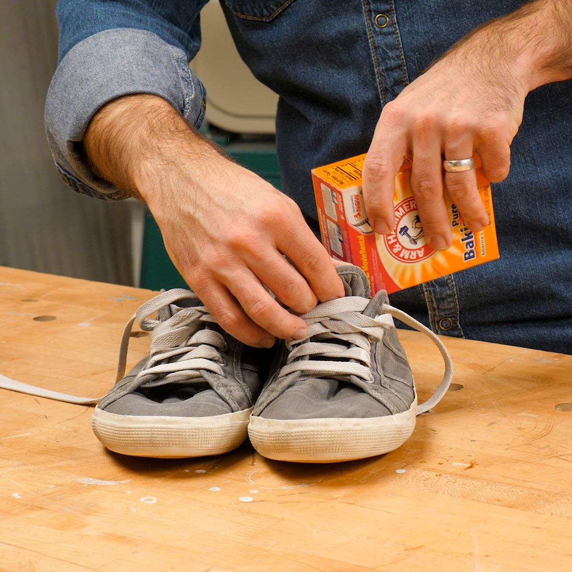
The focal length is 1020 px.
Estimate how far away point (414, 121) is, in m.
0.680
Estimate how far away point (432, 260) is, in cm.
73.0
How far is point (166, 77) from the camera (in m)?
0.805
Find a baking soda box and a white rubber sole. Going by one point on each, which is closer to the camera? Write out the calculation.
Baking soda box: pixel (408, 231), depth ≈ 71.8 cm
White rubber sole: pixel (331, 436), depth ≈ 60.4 cm
Compare the depths: 60.4 < 71.8
Closer: white rubber sole
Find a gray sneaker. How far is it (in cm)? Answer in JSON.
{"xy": [342, 383], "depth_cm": 67.0}
